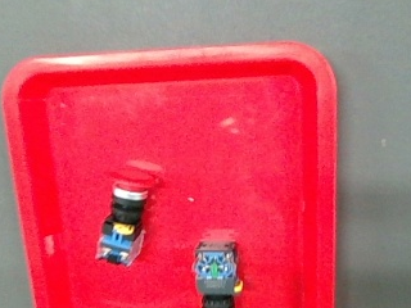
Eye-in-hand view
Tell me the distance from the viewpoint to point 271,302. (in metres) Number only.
0.436
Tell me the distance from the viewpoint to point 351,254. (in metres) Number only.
0.419
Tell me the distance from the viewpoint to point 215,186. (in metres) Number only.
0.426
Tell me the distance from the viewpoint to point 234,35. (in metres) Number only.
0.405
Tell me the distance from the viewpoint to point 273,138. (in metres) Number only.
0.412
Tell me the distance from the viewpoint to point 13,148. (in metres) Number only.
0.419
